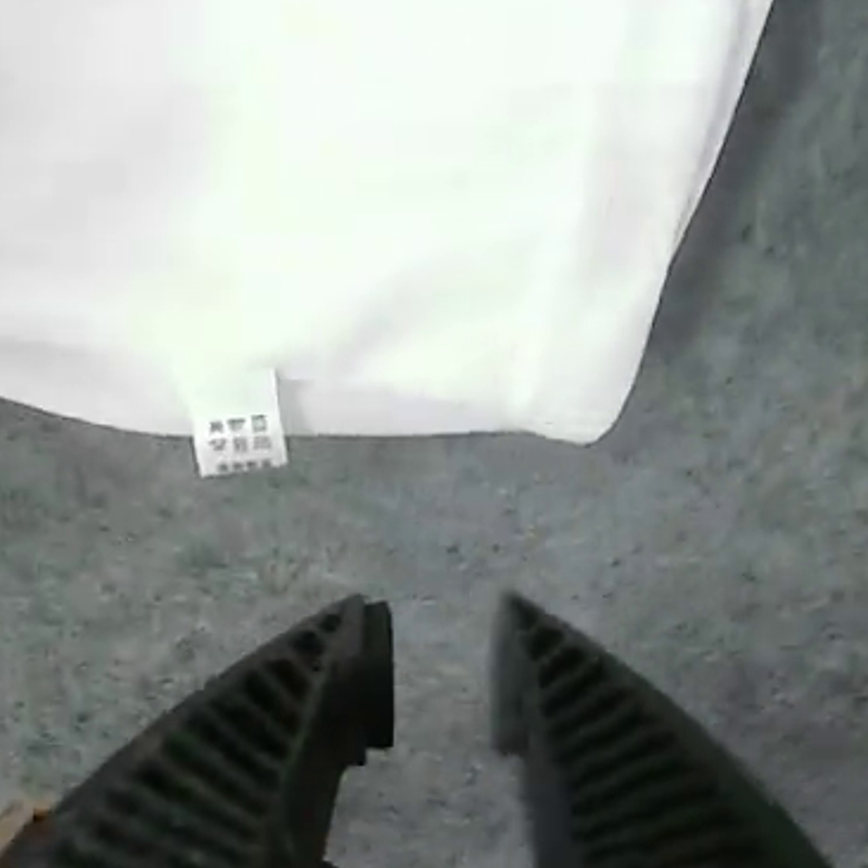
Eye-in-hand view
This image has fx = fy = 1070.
Guess how far the white label is from the lens. Answer in centimetres. Round it. Use a full sentence.
Answer:
In this image, the depth of the white label is roughly 20 centimeters.
how far the white fabric seen at (77, 174) from the white label seen at (240, 435)
Answer in centimetres. Round it. Reply in plain English.
Answer:
Straight-line distance, the white fabric seen at (77, 174) to the white label seen at (240, 435): 5 centimeters.
